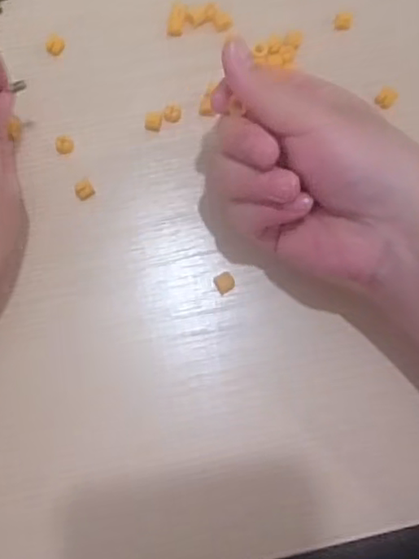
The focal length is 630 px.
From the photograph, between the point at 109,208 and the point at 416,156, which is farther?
the point at 109,208

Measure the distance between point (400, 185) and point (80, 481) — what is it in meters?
0.228

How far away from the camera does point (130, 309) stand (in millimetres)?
369

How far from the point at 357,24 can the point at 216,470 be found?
0.932 feet

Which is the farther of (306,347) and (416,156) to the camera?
(306,347)

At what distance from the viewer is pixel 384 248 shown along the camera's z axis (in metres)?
0.295

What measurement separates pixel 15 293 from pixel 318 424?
0.608ft

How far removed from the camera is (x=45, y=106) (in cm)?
37.7

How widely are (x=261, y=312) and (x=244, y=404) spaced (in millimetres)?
52

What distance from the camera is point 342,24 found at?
1.291 ft

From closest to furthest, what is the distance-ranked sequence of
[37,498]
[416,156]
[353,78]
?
[416,156]
[37,498]
[353,78]

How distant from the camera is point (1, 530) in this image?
34.5cm

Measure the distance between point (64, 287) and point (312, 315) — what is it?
0.143 metres

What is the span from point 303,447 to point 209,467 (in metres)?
0.052

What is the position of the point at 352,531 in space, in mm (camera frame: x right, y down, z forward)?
(73, 129, 355)

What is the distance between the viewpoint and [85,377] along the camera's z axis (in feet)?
1.195

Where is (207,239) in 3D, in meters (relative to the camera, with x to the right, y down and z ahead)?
(-0.002, -0.024, 0.374)

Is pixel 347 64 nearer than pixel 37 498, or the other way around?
pixel 37 498

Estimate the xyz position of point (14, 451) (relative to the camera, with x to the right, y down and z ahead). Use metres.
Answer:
(-0.108, 0.093, 0.353)

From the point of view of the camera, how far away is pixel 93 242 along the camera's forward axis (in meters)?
0.369

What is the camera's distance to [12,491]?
1.147 feet

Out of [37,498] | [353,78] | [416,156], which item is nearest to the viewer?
[416,156]

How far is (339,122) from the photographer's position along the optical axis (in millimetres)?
280
